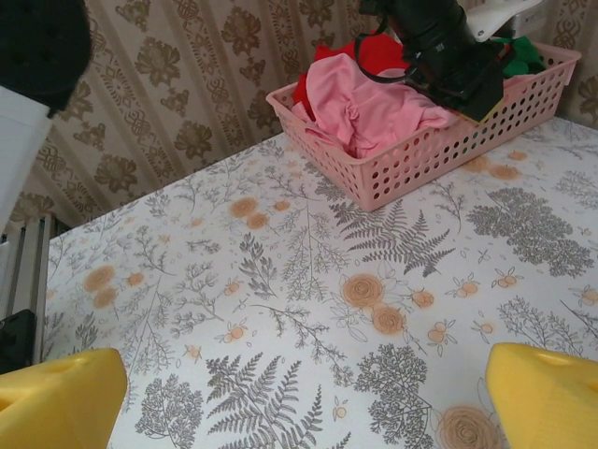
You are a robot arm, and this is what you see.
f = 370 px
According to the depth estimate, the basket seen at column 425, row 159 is 428 millimeters from the camera.
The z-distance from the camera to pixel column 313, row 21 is 625 millimeters.
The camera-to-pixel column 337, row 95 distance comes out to 445 millimeters.
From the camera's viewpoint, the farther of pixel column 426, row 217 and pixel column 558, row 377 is pixel column 426, row 217.
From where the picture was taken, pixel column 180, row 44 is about 554 millimeters away.
